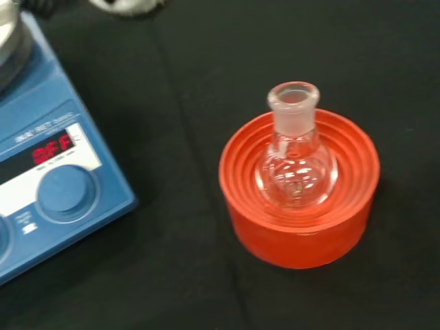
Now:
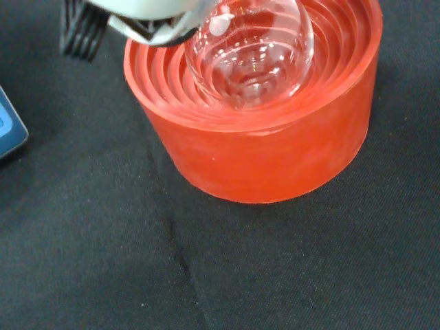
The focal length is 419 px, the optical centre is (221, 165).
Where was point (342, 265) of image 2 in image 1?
[344, 315]
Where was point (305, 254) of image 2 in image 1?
[321, 306]
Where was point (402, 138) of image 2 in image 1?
[388, 235]
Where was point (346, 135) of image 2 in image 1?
[352, 234]
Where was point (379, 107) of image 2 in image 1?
[375, 211]
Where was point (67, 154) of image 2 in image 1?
[161, 218]
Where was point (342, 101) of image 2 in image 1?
[351, 219]
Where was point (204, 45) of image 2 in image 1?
[270, 169]
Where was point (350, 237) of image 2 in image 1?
[350, 298]
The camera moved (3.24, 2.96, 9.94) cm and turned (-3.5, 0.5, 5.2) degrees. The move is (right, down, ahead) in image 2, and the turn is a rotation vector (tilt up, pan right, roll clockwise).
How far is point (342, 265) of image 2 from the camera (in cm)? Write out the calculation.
Same point in image 1: (344, 315)
Lens distortion: small
Corrected for the turn = (344, 315) rotated by (3.5, -0.5, -5.2) degrees = (349, 275)
Shift in y = 275 - 265 = 10 px
Pixels from centre = 275 - 165 = 110 px
Depth = (focal length * move down - pixels from centre * move ahead) / shift = (419 * 2.96 - 110 * 9.94) / 10 = (1240.24 - 1093.4) / 10 = 146.84 / 10 = 14.7 cm
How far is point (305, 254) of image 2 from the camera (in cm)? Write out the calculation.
Same point in image 1: (321, 306)
Lens distortion: small
Corrected for the turn = (321, 306) rotated by (3.5, -0.5, -5.2) degrees = (326, 269)
Shift in x = 326 - 305 = 21 px
Pixels from centre = 326 - 221 = 105 px
Depth = (focal length * move right - pixels from centre * move ahead) / shift = (419 * 3.24 - 105 * 9.94) / 21 = (1357.56 - 1043.7) / 21 = 313.86 / 21 = 14.9 cm
